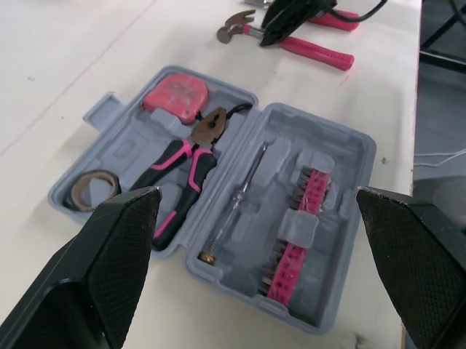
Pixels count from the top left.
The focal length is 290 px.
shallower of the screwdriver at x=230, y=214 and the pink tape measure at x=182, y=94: screwdriver
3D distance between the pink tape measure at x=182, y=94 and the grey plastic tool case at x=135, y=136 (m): 0.067
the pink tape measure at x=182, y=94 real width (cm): 5.9
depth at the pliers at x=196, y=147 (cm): 27.9
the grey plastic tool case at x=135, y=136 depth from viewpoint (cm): 28.2
